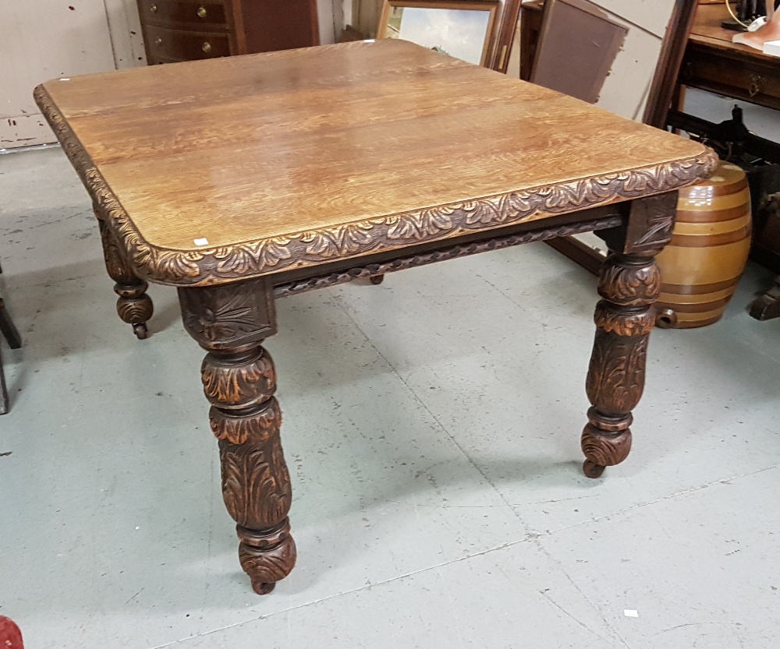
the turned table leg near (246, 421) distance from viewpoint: 2.2 meters
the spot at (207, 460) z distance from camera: 2.8 meters
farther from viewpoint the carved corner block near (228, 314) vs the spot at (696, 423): the spot at (696, 423)
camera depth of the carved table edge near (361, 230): 2.0 meters
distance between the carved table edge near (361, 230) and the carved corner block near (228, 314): 0.3 meters
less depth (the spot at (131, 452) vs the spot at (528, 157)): the spot at (528, 157)
